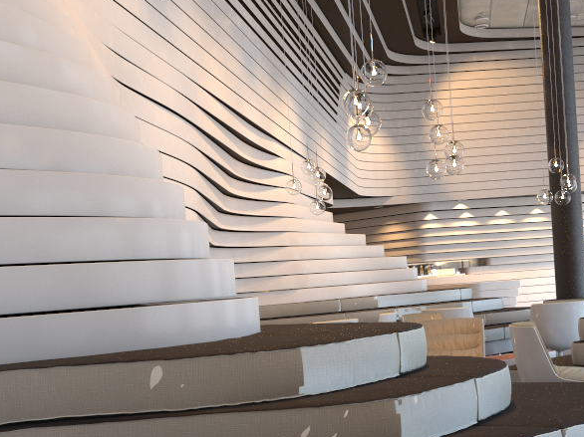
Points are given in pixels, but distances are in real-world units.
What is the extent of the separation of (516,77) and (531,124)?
1059 millimetres

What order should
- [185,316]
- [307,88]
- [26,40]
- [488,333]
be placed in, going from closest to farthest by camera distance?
1. [185,316]
2. [26,40]
3. [488,333]
4. [307,88]

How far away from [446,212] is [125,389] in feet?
55.8

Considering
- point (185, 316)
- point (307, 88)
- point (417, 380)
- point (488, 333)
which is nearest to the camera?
point (417, 380)

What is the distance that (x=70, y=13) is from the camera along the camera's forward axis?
486cm

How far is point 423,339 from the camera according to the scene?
3547mm

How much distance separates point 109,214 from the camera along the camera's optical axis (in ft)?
11.7

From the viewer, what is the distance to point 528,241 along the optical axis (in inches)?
789

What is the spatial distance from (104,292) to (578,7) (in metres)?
16.3

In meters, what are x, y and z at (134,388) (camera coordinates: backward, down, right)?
(-2.77, 0.54, -0.50)

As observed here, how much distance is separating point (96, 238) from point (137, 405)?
88cm

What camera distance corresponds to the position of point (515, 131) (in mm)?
19044

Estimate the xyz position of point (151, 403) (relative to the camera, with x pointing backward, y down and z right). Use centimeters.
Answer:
(-277, 59, -45)

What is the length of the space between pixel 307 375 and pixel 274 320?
7.85 m

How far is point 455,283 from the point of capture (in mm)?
19821

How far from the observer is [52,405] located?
275cm

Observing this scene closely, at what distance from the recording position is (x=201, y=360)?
9.15 ft

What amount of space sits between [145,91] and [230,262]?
8.72 ft

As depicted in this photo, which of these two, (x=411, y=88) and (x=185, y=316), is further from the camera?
(x=411, y=88)

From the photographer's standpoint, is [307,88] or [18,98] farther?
[307,88]

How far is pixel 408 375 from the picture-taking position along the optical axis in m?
3.35

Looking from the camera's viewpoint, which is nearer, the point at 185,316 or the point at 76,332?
the point at 76,332

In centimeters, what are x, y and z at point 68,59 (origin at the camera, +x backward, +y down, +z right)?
(-410, -71, -101)
